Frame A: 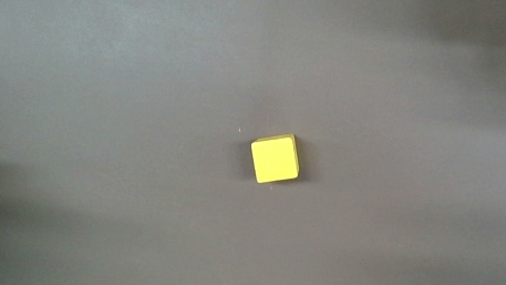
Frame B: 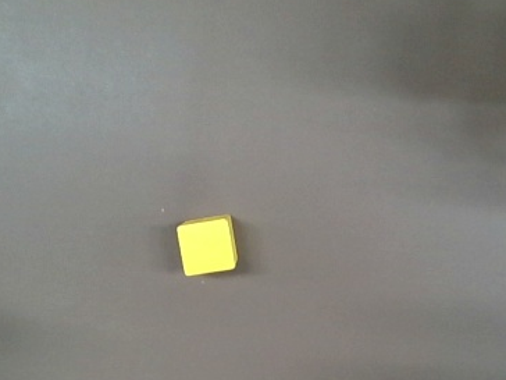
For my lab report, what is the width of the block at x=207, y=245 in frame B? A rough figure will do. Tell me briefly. The block at x=207, y=245 in frame B measures 6 cm across.
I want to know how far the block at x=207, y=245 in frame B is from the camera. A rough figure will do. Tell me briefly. The distance between the lens and the block at x=207, y=245 in frame B is 51 cm.
